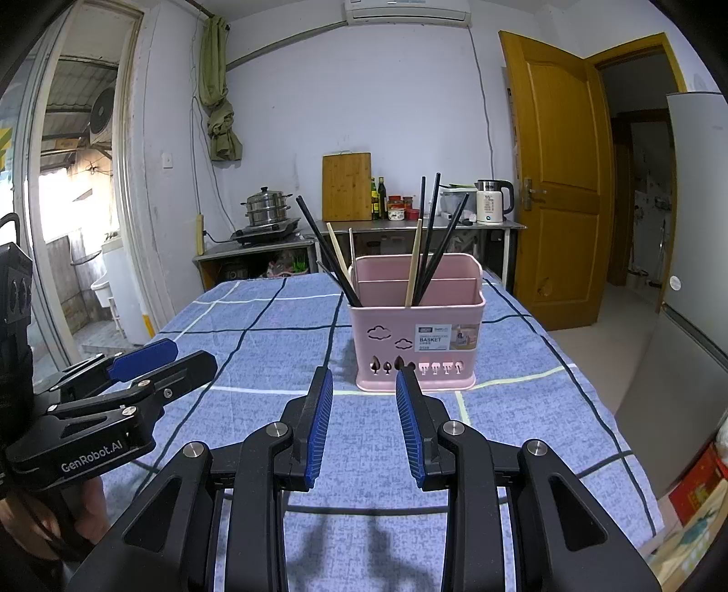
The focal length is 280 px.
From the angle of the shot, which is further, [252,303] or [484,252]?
[484,252]

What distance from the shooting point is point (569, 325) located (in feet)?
5.204

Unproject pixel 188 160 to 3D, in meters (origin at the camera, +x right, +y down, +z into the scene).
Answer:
(-1.006, -0.844, 1.234)

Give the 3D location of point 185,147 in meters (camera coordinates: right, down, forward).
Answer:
(-1.016, -0.917, 1.190)

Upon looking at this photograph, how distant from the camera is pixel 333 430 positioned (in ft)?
0.887

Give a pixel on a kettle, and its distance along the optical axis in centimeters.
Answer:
(492, 201), 122.1 centimeters

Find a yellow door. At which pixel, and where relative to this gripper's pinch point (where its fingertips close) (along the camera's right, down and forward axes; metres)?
(560, 182), offset (1.155, -0.756, 1.080)

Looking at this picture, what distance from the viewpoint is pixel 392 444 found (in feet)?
0.813

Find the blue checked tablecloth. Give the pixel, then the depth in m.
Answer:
(273, 328), 0.480 m

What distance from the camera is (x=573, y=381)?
270 millimetres

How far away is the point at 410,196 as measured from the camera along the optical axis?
166.1 centimetres

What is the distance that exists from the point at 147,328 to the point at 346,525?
1637 millimetres

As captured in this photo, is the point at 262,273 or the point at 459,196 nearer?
the point at 459,196

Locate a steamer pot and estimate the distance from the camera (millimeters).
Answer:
(266,210), 1440 millimeters

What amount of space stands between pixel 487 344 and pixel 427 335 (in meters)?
0.153

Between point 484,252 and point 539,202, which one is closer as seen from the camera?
point 539,202

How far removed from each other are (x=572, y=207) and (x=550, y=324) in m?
0.787

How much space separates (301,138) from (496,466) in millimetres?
1921

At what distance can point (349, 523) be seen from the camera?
6.76 inches

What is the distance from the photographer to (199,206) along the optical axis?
54.73 inches

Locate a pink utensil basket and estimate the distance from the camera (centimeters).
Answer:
(417, 335), 29.1 centimeters

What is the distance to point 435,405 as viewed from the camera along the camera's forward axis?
0.092m
